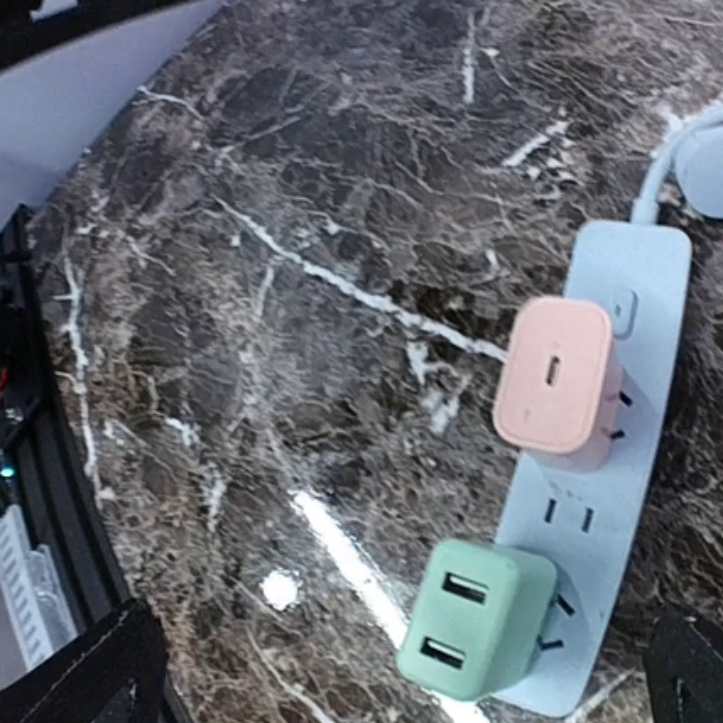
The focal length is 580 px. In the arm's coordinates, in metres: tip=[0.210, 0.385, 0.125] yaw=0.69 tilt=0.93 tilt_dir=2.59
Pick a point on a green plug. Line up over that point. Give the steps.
Green plug: pixel (468, 647)
Going straight down, the gripper lands at: (478, 627)
Error right in the picture ≈ -0.002 m
Error up in the picture ≈ -0.006 m
Picture right, in the arm's axes = (cos(yaw), sin(yaw)) = (cos(0.69), sin(0.69)) = (0.771, 0.637)
Picture up, in the arm's axes = (-sin(yaw), cos(yaw)) = (-0.637, 0.771)
Move = error right × picture right + error up × picture up = -0.002 × (0.771, 0.637) + (-0.006) × (-0.637, 0.771) = (0.002, -0.006) m
Target = tip + move = (0.210, 0.385) + (0.002, -0.006) = (0.212, 0.379) m
Length of the move = √(0.002² + (-0.006)²) = 0.006 m
Lined up before moving (within 0.02 m)? 0.006 < 0.02, so yes
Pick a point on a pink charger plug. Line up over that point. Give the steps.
Pink charger plug: pixel (559, 391)
Going straight down, the gripper lands at: (478, 627)
Error right in the picture ≈ 0.023 m
Error up in the picture ≈ 0.059 m
Picture right, in the arm's axes = (cos(yaw), sin(yaw)) = (cos(0.69), sin(0.69)) = (0.771, 0.637)
Picture up, in the arm's axes = (-sin(yaw), cos(yaw)) = (-0.637, 0.771)
Move = error right × picture right + error up × picture up = 0.023 × (0.771, 0.637) + 0.059 × (-0.637, 0.771) = (-0.020, 0.060) m
Target = tip + move = (0.210, 0.385) + (-0.020, 0.060) = (0.190, 0.445) m
Length of the move = √((-0.020)² + 0.060²) = 0.063 m
Lined up before moving (within 0.02 m)? 0.063 ≥ 0.02, so no
